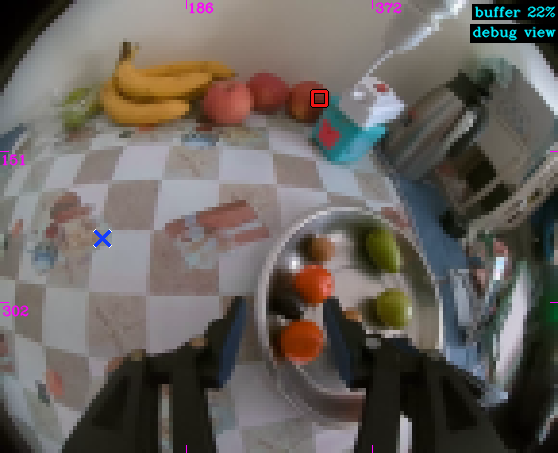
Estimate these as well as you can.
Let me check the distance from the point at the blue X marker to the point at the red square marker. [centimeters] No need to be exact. 37 cm
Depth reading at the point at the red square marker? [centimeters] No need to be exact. 30 cm
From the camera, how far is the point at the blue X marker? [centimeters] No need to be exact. 16 cm
